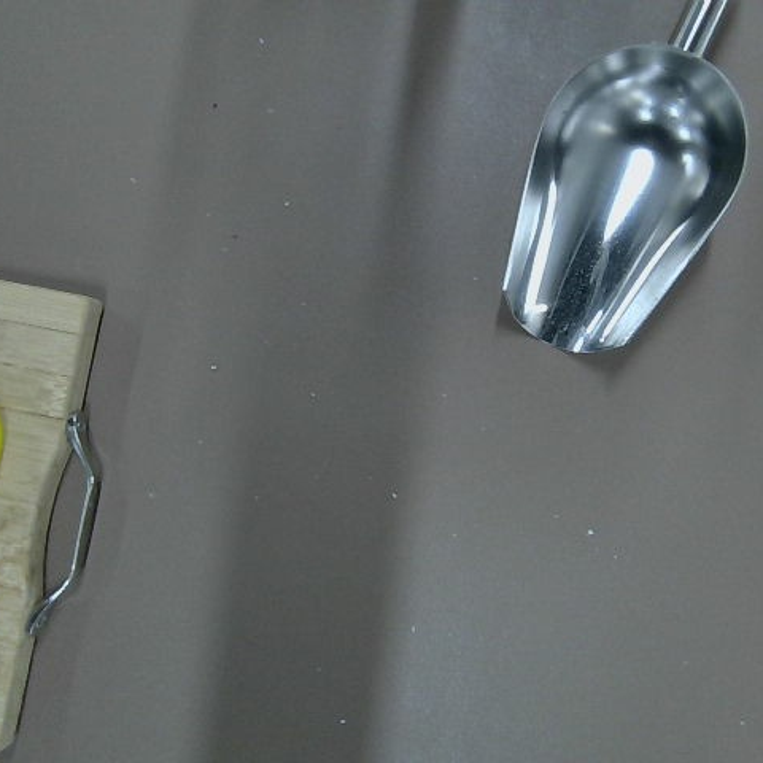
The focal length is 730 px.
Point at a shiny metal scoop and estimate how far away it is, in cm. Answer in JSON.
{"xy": [638, 158], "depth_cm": 35.8}
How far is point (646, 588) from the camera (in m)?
0.373
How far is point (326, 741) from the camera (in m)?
0.378
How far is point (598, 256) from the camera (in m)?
0.361
